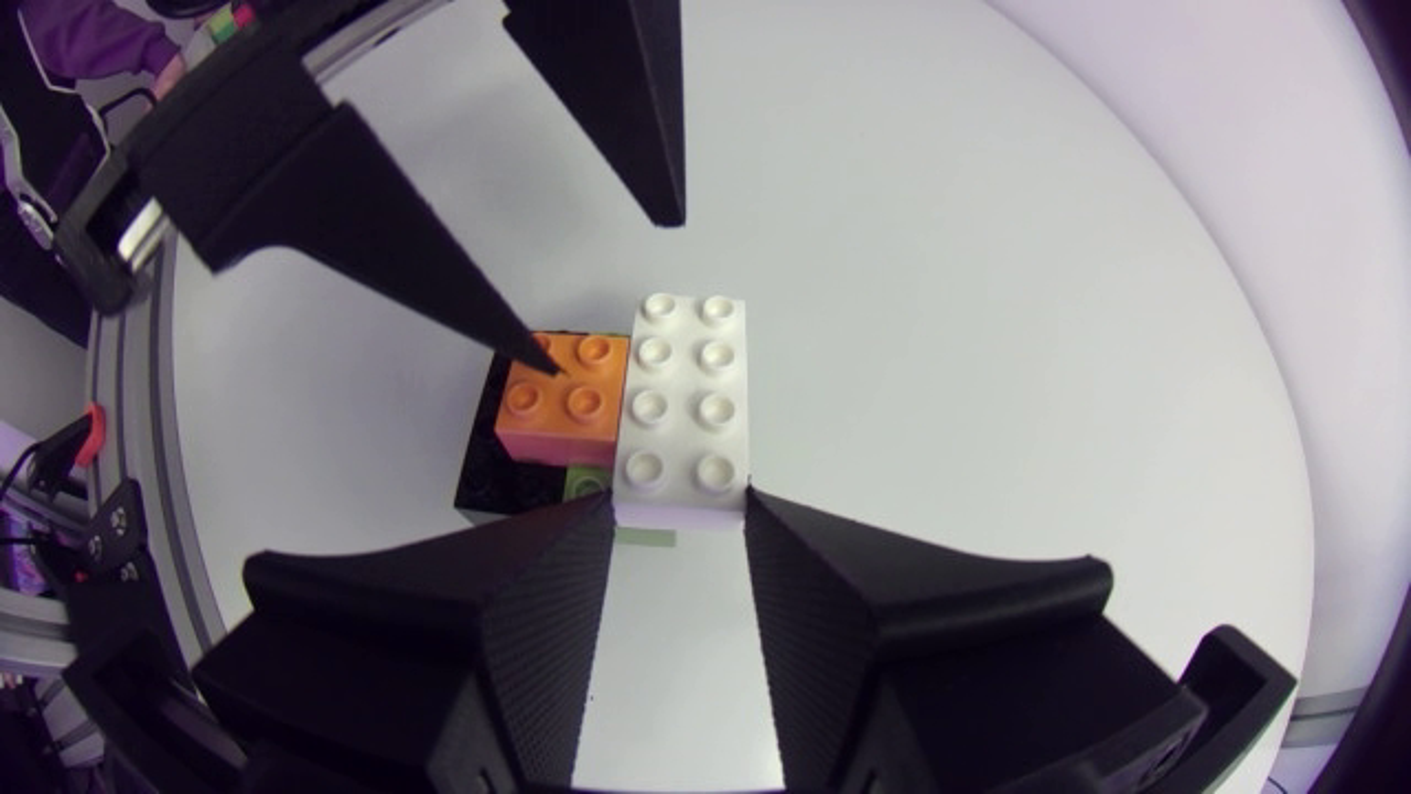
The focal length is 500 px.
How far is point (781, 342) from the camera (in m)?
0.216
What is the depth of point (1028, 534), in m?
0.188
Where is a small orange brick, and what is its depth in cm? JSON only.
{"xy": [556, 422], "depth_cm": 12.4}
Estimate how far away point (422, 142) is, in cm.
25.2
